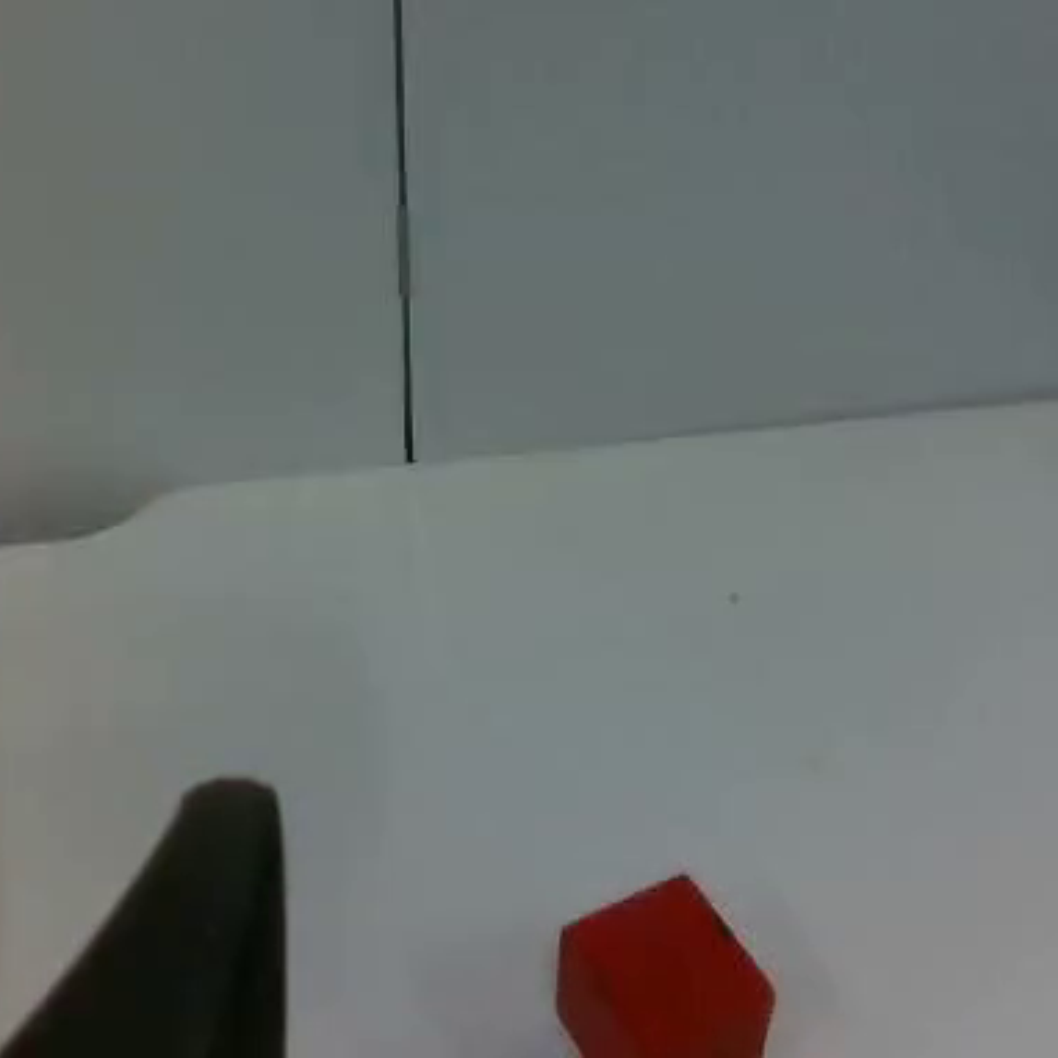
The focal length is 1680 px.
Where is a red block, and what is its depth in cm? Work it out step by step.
Position in the image: (660, 970)
Edges: (558, 966), (757, 966)
Size in pixels = 757 - 558 = 199 px
Actual size ≈ 6.5 cm
Depth = focal length · actual size / size in pixels = 1680 · 6.5 / 199 = 54.9 cm
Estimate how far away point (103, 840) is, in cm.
64.7
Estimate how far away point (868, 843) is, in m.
0.634
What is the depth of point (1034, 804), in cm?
64.6
